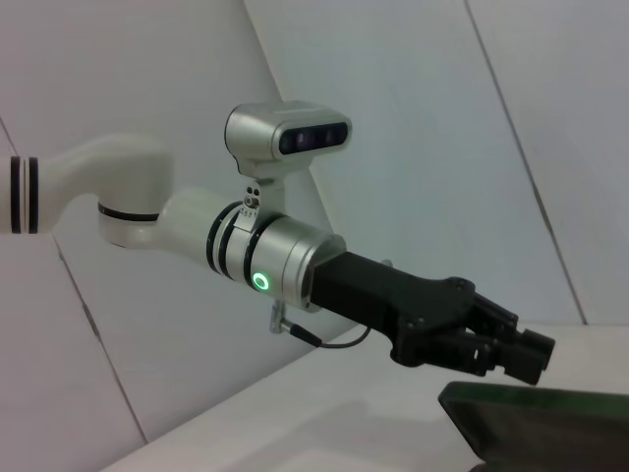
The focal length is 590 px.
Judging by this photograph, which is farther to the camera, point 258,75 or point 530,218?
point 258,75

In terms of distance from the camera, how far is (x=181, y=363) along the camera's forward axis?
0.793 m

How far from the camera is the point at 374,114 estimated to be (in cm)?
75.7

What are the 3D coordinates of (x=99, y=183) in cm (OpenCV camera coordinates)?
(-16.5, -4.1, 44.8)

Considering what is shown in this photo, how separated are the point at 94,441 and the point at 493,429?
20.69 inches

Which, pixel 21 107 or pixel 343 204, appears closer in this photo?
pixel 21 107

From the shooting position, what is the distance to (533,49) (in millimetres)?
551

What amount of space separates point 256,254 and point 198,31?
19.97 inches

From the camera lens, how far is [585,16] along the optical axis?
50.1cm

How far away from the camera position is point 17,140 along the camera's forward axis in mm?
711

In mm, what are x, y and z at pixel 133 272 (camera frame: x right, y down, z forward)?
(-242, 45, 769)

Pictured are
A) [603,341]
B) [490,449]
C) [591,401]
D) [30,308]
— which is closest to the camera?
[591,401]

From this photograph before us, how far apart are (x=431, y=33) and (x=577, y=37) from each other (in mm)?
166

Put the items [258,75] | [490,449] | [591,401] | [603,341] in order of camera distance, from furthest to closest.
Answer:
[258,75] > [603,341] > [490,449] > [591,401]

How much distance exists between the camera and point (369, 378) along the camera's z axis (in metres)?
0.702

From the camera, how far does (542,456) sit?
0.395 meters

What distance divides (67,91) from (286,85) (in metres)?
0.299

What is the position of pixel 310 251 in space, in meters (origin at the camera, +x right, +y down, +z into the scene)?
(-0.008, 0.010, 0.420)

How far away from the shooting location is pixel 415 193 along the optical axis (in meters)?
0.752

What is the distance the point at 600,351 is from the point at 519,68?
27.5 cm

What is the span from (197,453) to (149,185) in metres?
0.361

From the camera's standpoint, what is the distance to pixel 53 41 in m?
0.735

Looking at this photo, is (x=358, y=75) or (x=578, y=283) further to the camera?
(x=358, y=75)
